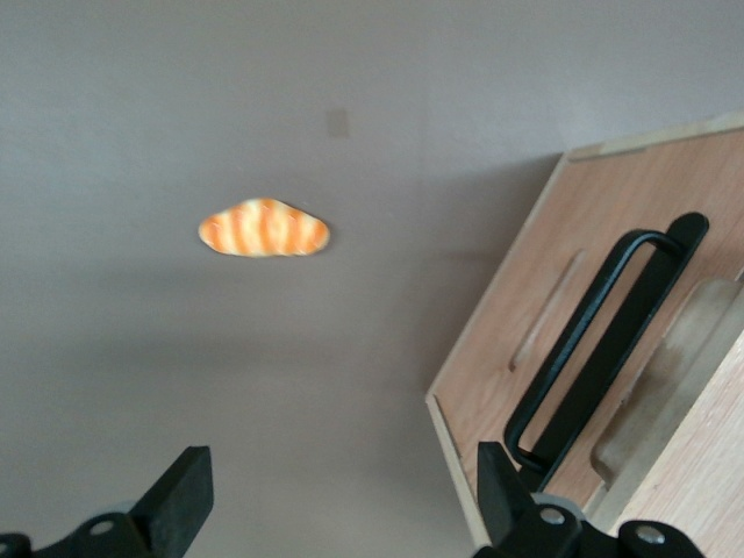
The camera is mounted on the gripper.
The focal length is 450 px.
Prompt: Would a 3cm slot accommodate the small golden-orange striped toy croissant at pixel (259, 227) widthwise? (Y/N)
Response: N

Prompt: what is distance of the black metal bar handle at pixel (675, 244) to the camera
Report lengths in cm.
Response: The estimated depth of the black metal bar handle at pixel (675, 244) from the camera is 26.4cm.

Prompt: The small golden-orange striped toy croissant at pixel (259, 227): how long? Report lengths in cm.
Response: The maximum extent of the small golden-orange striped toy croissant at pixel (259, 227) is roughly 13.5cm.

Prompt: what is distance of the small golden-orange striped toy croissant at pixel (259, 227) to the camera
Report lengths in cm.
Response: The small golden-orange striped toy croissant at pixel (259, 227) has a depth from the camera of 47.2cm.

